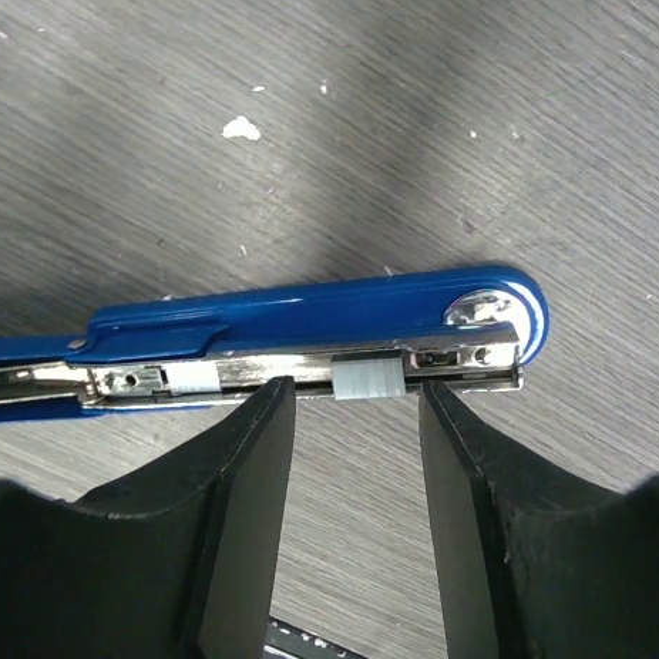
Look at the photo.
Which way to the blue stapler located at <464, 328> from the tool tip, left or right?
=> Right
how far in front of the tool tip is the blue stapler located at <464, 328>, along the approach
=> About 24 mm
